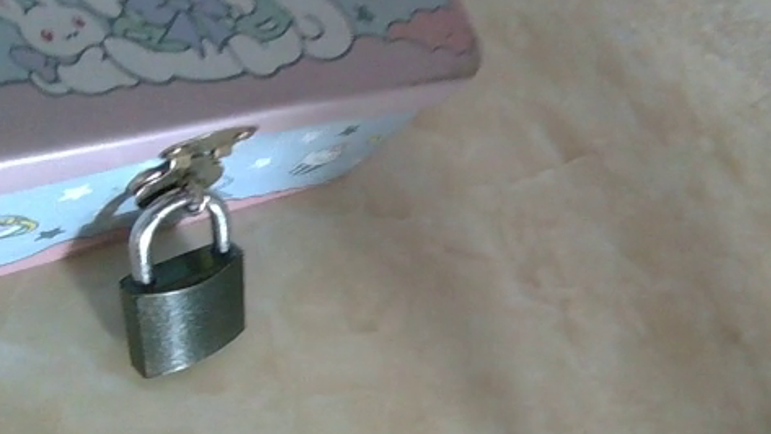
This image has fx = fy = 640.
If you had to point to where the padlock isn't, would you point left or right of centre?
right
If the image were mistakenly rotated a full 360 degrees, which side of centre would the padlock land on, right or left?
left
